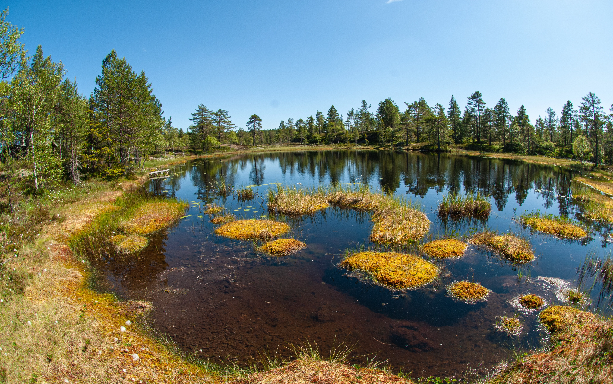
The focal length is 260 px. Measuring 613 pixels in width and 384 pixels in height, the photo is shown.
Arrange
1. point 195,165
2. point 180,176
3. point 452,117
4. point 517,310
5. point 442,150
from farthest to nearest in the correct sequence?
point 452,117 > point 442,150 > point 195,165 > point 180,176 > point 517,310

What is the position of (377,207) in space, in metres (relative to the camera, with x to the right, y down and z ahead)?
(4.53, 0.98, 16.69)

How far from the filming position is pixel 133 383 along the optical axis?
4426 mm

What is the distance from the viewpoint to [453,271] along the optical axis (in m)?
9.26

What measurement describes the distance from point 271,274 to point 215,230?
226 inches

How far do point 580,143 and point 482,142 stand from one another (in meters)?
32.6

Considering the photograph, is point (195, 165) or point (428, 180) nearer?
point (428, 180)

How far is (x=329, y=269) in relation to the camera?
381 inches

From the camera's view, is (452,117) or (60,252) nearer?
(60,252)

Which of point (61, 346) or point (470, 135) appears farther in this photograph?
point (470, 135)

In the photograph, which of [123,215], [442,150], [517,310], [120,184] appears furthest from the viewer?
[442,150]

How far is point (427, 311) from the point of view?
7.19 m

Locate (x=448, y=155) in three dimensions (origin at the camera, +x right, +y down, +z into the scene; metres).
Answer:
(31.03, -7.91, 56.62)

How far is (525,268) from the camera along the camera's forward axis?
9.45 metres

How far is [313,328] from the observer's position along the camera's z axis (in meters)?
6.67

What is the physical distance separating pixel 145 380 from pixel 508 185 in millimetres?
30848

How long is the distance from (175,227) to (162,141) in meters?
35.4

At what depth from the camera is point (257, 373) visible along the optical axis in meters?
4.94

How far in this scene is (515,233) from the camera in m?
12.8

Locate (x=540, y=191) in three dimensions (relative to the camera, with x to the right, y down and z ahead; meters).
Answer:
(20.15, -0.07, 22.39)

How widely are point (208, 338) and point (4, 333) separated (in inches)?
143

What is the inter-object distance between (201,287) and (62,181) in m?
21.4

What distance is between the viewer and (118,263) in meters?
10.3
